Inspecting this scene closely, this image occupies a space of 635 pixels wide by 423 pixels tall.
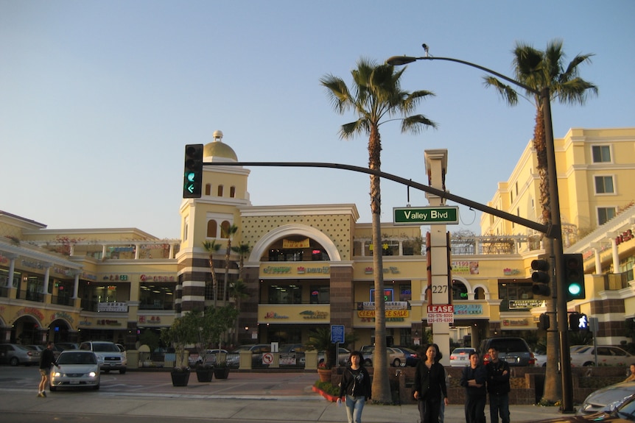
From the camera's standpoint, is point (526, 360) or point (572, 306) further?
point (572, 306)

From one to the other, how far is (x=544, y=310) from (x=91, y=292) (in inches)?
1633

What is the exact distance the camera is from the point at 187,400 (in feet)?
62.5

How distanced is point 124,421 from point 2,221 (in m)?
53.0

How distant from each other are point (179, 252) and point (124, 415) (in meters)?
39.9

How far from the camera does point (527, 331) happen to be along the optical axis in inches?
2037

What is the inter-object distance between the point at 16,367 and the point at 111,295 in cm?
2194

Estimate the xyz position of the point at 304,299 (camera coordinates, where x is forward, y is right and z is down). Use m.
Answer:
(56.19, -1.17, 8.01)

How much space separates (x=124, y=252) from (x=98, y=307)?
642cm

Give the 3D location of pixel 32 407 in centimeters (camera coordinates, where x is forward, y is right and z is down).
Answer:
(1686, -774, 535)

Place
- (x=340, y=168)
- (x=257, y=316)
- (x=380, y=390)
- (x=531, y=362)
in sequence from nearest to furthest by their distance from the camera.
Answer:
(x=340, y=168)
(x=380, y=390)
(x=531, y=362)
(x=257, y=316)

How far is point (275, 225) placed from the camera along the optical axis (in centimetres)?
5328

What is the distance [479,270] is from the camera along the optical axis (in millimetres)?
51781

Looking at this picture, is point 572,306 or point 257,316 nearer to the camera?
point 572,306

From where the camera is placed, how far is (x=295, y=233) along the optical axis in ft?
174

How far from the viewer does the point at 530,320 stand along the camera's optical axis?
50.5m

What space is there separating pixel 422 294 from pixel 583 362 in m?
23.4

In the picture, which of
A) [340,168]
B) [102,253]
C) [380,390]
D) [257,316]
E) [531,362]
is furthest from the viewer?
[102,253]

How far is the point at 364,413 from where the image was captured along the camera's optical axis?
54.1ft

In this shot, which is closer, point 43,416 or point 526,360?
point 43,416

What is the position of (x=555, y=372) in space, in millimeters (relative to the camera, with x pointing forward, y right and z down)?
(17906, 6858, 4657)

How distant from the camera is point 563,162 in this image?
53375 millimetres

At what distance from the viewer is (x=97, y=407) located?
56.0ft
